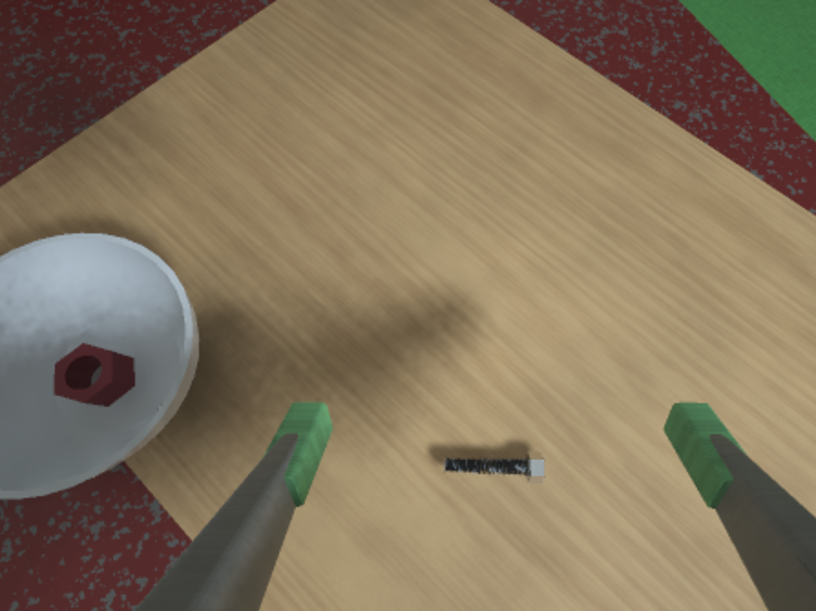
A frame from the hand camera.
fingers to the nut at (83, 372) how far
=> 0.207 m
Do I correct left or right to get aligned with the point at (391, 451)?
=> left
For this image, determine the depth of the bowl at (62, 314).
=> 0.195 m
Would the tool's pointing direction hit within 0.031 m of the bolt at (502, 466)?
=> nope
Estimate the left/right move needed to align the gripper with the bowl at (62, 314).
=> left by 0.212 m
